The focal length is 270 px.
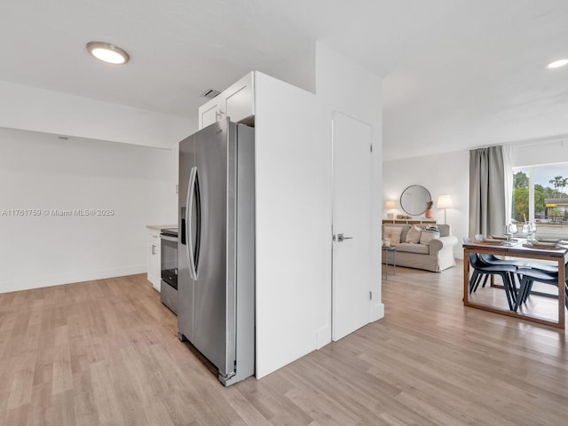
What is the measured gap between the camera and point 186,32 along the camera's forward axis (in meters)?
2.24

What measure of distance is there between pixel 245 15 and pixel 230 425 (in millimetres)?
2689

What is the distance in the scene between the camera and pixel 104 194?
459 cm

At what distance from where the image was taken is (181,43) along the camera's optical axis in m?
2.40

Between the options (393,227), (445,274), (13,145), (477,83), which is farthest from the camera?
(393,227)

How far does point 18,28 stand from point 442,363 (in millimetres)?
4274

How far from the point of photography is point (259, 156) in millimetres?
1938

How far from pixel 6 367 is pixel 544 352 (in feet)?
13.8

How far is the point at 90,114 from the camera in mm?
3625

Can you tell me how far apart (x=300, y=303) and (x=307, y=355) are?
435 mm

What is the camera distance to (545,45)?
7.93 ft

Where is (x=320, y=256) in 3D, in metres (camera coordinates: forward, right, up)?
(2.35, 0.32, -0.38)

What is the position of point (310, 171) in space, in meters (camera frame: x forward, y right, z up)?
(2.26, 0.22, 0.34)

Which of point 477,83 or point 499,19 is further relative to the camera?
point 477,83

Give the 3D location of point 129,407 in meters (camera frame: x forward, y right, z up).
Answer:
(1.63, -0.92, -1.16)

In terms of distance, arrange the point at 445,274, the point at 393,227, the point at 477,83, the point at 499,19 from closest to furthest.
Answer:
the point at 499,19, the point at 477,83, the point at 445,274, the point at 393,227

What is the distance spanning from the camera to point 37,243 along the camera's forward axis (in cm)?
405

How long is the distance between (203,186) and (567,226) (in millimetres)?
7291

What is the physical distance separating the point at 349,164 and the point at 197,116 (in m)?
2.91

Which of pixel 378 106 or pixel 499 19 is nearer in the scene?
pixel 499 19

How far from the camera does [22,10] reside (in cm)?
199

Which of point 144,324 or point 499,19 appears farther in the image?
point 144,324

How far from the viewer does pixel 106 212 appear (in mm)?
4613
